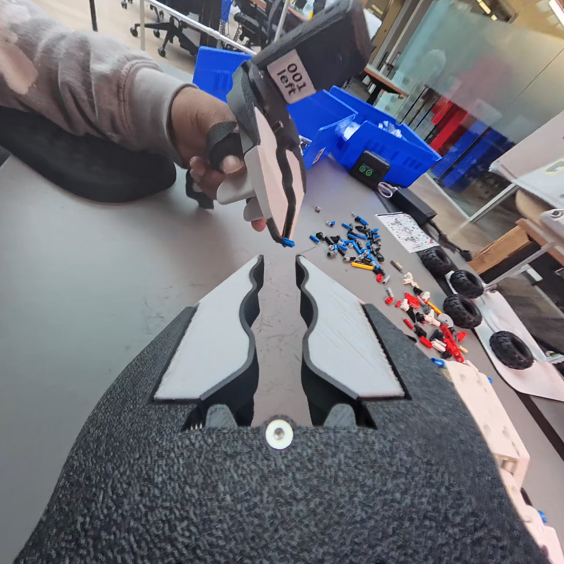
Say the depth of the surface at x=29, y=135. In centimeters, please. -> 22.8 cm.
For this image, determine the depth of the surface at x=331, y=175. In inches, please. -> 20.8 in.
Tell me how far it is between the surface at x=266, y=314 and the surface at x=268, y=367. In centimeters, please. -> 5.3 cm.
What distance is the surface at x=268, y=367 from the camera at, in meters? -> 0.205 m.
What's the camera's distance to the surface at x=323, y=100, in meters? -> 0.535 m.
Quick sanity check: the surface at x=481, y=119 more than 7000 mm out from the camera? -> No.
